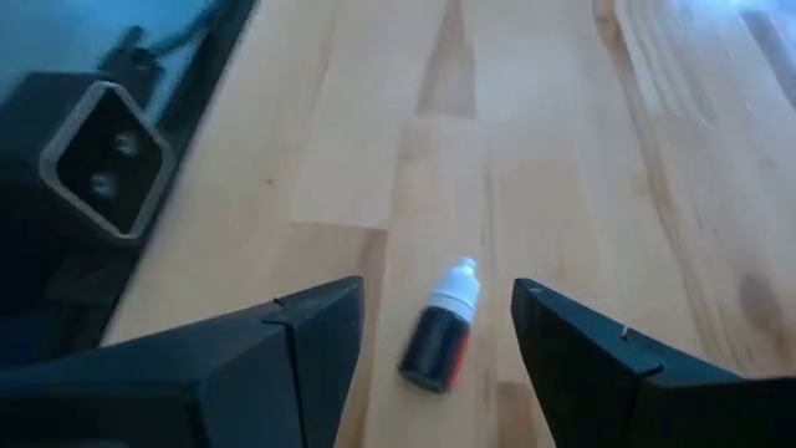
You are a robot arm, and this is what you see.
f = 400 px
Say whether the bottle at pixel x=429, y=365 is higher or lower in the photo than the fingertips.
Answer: Lower
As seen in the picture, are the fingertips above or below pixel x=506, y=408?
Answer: Above
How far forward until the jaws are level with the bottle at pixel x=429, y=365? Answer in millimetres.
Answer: Approximately 12 mm
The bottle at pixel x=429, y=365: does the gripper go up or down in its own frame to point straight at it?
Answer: Down
